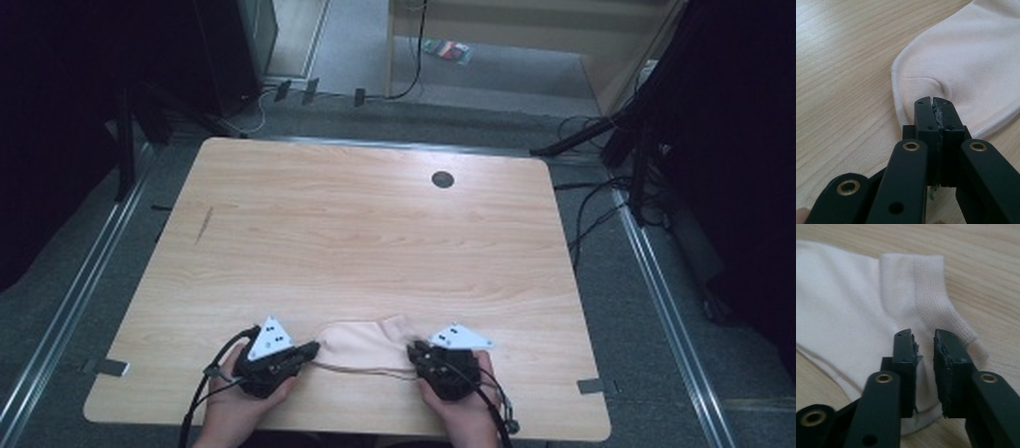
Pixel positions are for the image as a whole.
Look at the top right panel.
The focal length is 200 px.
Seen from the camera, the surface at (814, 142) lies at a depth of 105 mm.
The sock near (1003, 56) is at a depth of 135 mm.
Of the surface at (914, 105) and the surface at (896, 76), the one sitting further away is the surface at (896, 76).
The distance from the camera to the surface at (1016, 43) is 146 mm.
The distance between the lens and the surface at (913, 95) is 105 mm.
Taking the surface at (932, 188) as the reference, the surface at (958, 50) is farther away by 36 mm.
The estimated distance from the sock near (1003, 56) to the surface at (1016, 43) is 23 mm.
